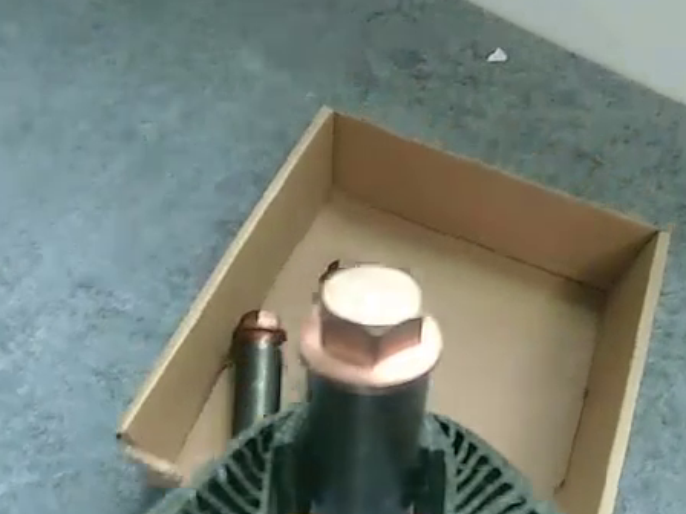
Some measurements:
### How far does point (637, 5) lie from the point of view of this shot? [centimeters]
35.0 cm

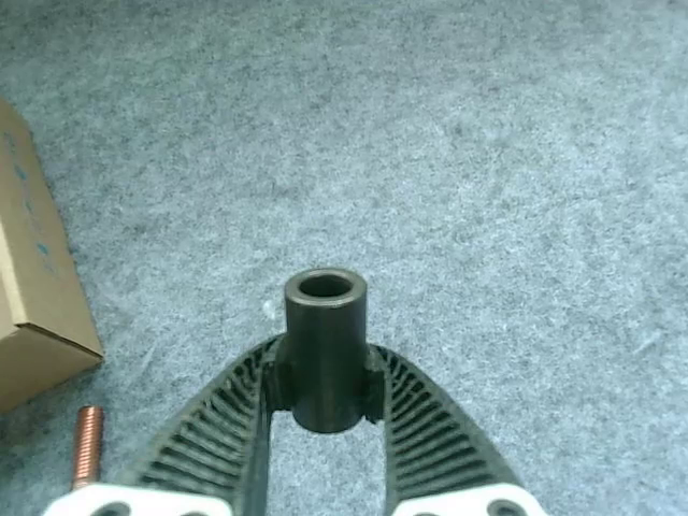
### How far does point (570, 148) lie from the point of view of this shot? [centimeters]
23.8 cm

